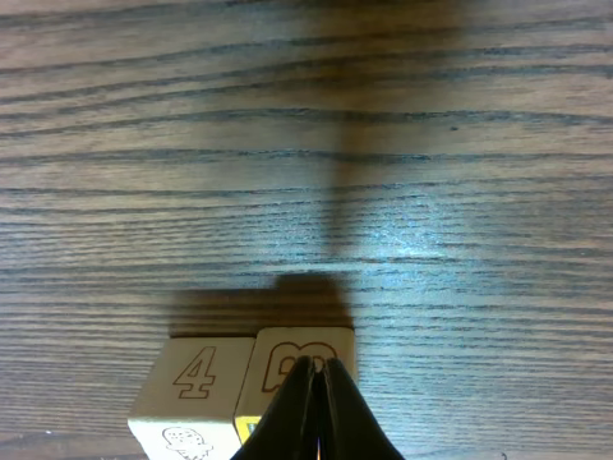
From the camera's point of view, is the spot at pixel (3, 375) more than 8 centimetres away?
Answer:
Yes
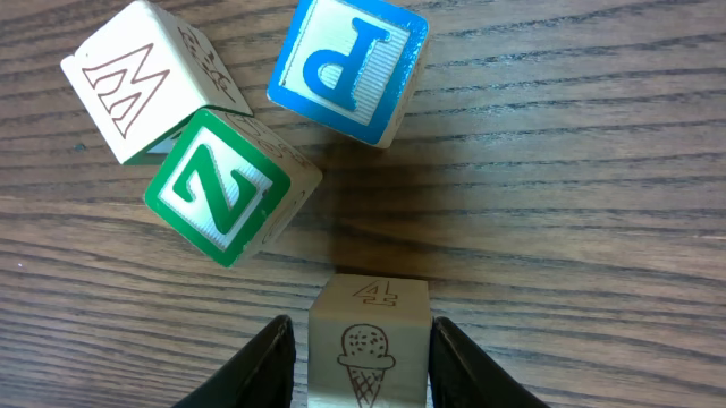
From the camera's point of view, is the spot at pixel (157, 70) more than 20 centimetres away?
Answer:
No
